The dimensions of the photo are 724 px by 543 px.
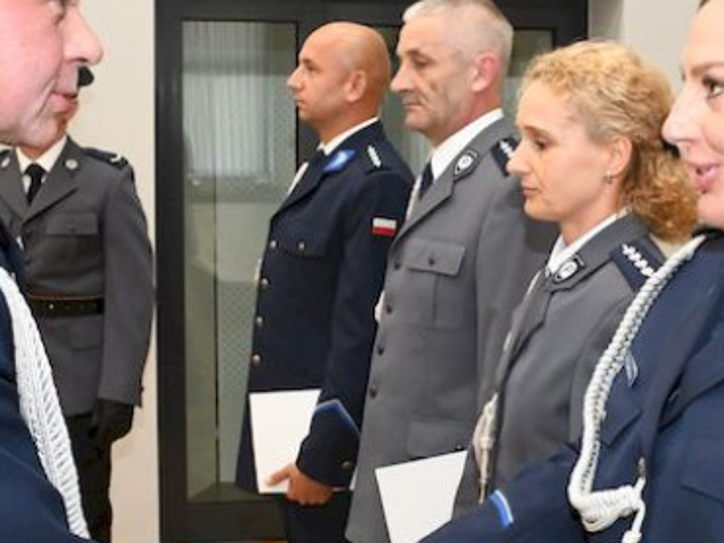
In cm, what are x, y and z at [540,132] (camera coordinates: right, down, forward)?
(30, -23, 260)

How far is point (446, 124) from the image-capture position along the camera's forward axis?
3.51 m

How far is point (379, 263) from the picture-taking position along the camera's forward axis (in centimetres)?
368

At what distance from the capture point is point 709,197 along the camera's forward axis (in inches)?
64.4

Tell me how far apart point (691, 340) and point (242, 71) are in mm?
4512

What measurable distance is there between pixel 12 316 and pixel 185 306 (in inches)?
180

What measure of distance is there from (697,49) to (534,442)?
0.89 meters

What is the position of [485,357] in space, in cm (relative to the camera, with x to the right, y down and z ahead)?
(24, 16, 292)

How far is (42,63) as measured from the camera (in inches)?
61.7

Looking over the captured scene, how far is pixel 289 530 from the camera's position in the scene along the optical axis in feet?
12.2

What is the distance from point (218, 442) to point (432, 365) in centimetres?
304

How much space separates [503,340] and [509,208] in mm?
341

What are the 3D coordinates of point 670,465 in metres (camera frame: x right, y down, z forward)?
(0.32, 0.20, 1.57)

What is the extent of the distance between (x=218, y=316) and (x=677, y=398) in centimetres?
452

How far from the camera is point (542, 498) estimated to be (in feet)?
6.52

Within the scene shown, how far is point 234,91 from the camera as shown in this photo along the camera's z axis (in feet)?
19.6

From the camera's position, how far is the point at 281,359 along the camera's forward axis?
394cm

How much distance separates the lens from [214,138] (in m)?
5.97
